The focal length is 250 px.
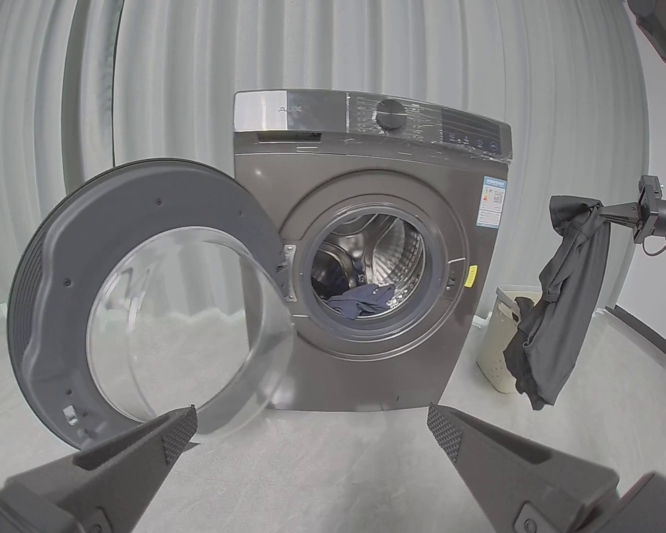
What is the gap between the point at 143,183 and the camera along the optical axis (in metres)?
0.212

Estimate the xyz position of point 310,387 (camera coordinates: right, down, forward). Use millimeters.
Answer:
(-60, 340, 649)

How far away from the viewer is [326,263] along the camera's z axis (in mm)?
842

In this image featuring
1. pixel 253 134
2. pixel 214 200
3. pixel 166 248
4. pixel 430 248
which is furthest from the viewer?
pixel 430 248

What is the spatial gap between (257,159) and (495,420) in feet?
3.442

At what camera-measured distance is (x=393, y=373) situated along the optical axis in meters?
0.655

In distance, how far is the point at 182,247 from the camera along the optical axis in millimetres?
273

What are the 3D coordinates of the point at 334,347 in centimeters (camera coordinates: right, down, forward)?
(0.6, 20.6, 61.1)

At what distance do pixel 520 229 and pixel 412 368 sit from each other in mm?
1061

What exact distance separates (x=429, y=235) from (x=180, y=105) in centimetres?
103.9

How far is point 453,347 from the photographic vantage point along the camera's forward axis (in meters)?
0.644

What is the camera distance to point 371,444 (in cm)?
61.3

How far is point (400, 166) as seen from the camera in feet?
1.552

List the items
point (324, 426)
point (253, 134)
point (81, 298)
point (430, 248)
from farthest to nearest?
point (324, 426)
point (430, 248)
point (253, 134)
point (81, 298)

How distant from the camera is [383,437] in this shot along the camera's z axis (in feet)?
2.090

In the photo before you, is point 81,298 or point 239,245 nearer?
point 81,298

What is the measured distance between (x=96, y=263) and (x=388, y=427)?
32.09 inches

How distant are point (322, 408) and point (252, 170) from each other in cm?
67.4

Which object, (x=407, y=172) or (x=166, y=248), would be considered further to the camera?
(x=407, y=172)

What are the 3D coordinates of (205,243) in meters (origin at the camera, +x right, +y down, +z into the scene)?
(-0.170, -0.034, 0.306)

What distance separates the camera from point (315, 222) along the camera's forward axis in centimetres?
51.0

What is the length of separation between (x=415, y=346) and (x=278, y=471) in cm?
49.3

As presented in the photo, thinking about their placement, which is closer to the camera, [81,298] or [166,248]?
[81,298]
